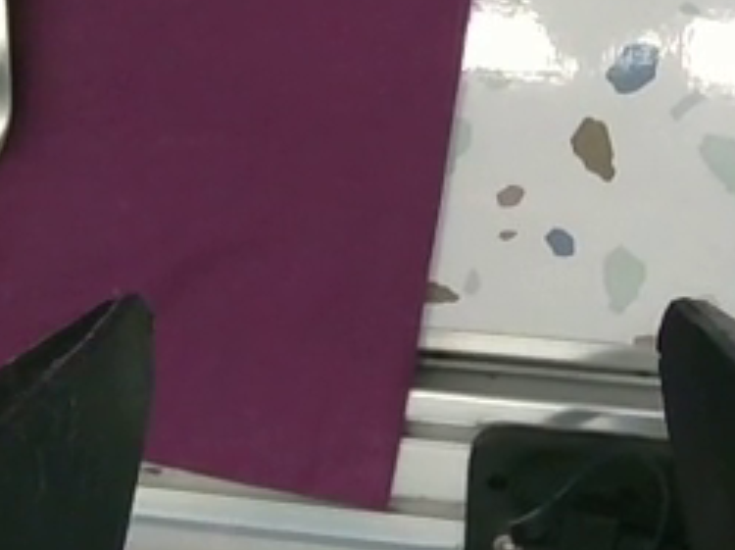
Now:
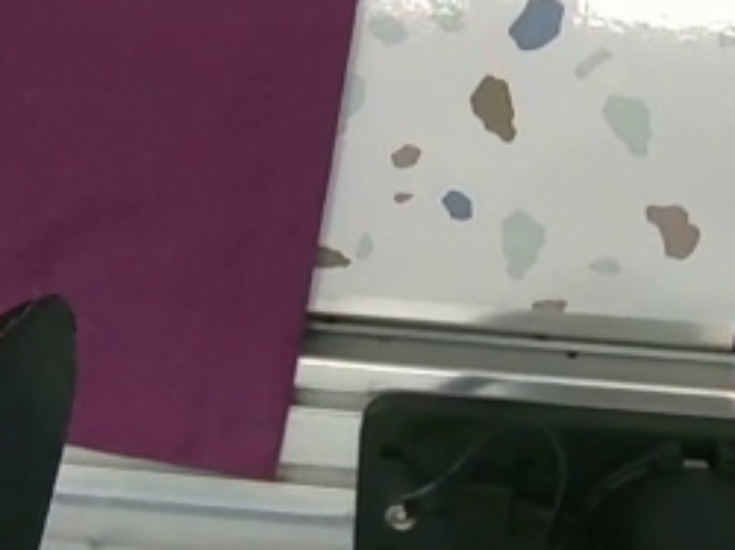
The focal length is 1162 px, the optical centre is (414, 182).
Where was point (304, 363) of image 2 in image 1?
[415, 395]
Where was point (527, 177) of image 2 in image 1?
[627, 215]
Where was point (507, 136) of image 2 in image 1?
[606, 176]
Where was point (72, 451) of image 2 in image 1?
[196, 479]
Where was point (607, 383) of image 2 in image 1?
hidden
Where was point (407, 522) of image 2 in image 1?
out of view
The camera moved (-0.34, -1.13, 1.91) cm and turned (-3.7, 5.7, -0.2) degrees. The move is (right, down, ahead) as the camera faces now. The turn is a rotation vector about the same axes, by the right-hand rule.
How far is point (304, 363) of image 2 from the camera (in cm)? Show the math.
Match in image 1: (415, 395)
Lens distortion: small
Corrected for the turn = (415, 395) rotated by (3.7, -5.7, 0.2) degrees = (299, 319)
Parallax in y = 319 - 363 = -44 px
Pixels from centre = 319 - 182 = 137 px
Depth = (focal length · move down - pixels from centre · move ahead) / parallax = (1162 · (-1.13) - 137 · 1.91) / (-44) = (-1313.06 - 261.67) / (-44) = -1574.73 / (-44) = 35.8 cm
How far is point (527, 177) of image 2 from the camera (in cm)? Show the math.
Match in image 1: (627, 215)
Lens distortion: small
Corrected for the turn = (627, 215) rotated by (3.7, -5.7, 0.2) degrees = (509, 140)
Parallax in y = 140 - 177 = -37 px
Pixels from centre = 140 - 182 = -42 px
Depth = (focal length · move down - pixels from centre · move ahead) / parallax = (1162 · (-1.13) - (-42) · 1.91) / (-37) = (-1313.06 - (-80.22)) / (-37) = -1232.84 / (-37) = 33.3 cm
